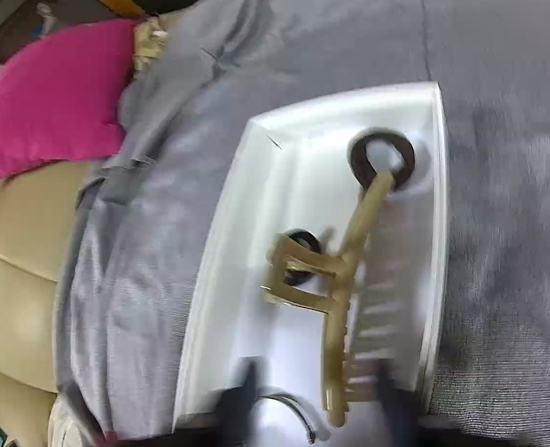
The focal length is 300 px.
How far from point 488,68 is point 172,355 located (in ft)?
1.201

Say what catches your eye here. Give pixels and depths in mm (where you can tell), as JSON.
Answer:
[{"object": "white tray", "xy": [438, 235], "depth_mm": 113}, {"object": "pink cushion", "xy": [46, 104]}]

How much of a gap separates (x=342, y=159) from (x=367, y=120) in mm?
32

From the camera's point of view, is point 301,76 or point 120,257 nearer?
point 301,76

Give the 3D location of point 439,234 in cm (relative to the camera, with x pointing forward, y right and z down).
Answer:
(11.3, 6.8, 0.2)

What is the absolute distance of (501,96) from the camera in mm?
164

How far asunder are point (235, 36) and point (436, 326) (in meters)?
0.485

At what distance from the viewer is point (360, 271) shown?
0.531 feet

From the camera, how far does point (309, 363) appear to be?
15.5 cm

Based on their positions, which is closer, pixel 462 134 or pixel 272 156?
pixel 462 134

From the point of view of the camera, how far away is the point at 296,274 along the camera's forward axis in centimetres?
17.3

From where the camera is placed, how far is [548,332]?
0.095 metres

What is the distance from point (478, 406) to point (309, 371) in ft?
0.311

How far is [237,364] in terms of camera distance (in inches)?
7.20

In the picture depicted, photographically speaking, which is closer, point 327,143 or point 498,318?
point 498,318

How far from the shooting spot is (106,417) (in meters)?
0.290

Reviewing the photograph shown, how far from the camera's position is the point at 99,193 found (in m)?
0.417

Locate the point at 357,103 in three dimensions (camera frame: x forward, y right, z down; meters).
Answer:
(0.176, 0.049, -0.078)
